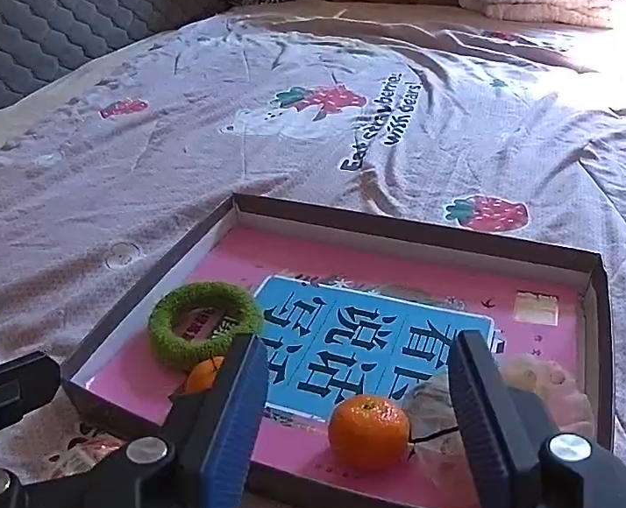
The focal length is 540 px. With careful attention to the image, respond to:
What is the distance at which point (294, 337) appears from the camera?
0.353 metres

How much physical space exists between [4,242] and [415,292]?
37.2cm

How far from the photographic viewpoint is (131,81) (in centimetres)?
75.5

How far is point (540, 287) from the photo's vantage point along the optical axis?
0.368 meters

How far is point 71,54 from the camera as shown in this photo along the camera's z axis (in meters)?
0.902

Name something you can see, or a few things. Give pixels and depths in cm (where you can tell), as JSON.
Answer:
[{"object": "shallow brown box", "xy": [597, 348], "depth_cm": 30.0}, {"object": "green ring", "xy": [203, 324]}]

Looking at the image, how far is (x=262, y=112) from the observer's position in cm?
63.6

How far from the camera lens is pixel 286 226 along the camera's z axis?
0.445m

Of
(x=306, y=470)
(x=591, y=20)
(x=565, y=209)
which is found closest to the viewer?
(x=306, y=470)

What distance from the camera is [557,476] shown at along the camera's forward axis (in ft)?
0.225

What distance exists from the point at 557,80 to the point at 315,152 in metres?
0.393

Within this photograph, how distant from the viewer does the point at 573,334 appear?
12.87 inches

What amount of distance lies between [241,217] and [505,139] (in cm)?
30.7

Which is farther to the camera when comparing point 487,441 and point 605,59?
point 605,59

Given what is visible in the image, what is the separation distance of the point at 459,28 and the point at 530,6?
11.54 inches

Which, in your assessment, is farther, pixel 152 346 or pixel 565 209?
pixel 565 209

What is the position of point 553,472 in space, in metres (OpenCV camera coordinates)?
(0.034, 0.033, 0.069)

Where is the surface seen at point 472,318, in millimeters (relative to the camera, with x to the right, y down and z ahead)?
(107, 45, 353)
